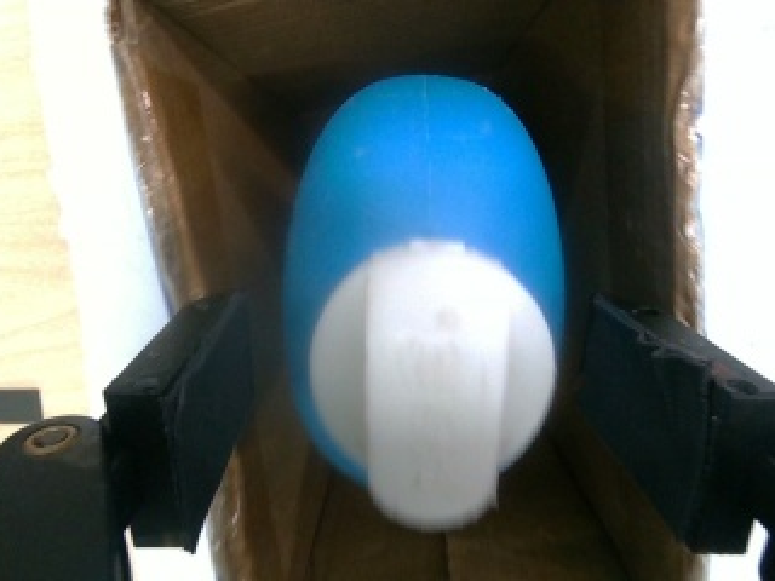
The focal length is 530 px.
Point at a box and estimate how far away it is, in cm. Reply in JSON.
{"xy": [240, 68], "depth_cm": 15.1}
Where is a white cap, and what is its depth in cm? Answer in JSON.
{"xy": [432, 354], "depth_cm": 6.4}
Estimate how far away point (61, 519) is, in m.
0.05
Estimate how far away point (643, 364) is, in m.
0.08
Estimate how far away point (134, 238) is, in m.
0.28
